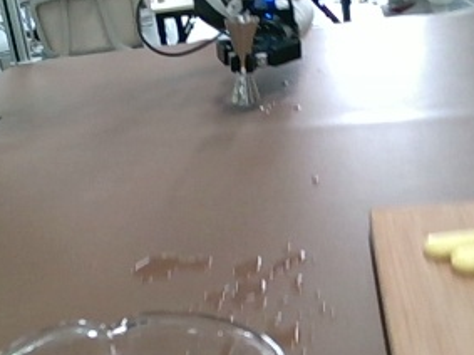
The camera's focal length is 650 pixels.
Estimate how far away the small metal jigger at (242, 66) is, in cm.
96.8
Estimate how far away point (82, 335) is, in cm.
15.2
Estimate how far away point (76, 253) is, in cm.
55.9
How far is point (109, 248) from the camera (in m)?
0.56
